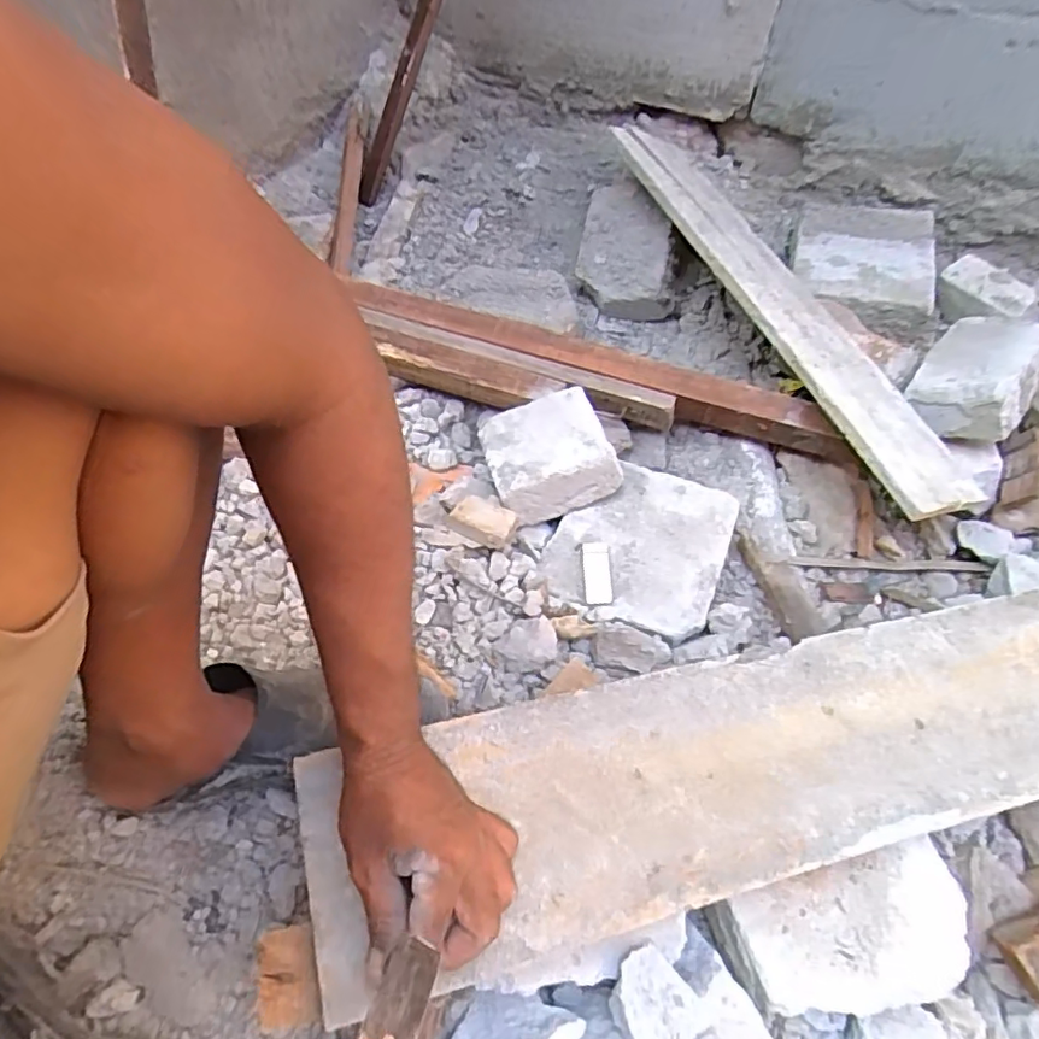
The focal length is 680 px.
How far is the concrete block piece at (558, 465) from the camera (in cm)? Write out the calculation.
Edges: (491, 480), (606, 434)
True span ≈ 14.7 cm
Span in pixels = √((606 - 491)² + (480 - 434)²) = 124 px
Depth = focal length · true span / span in pixels = 680 · 14.7 / 124 = 80.6 cm
